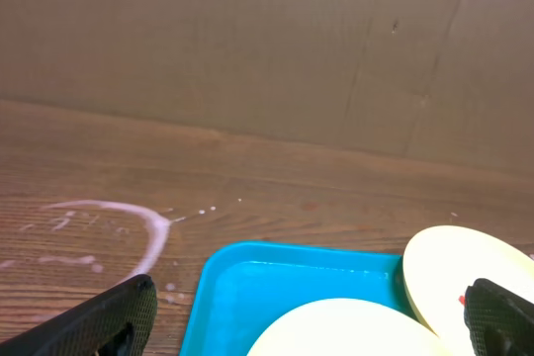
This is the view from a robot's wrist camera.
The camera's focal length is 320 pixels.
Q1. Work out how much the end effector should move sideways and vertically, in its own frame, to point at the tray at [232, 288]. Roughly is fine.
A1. The gripper should go 7cm to the left and 15cm down.

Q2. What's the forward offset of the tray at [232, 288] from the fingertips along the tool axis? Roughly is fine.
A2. About 15cm, forward only.

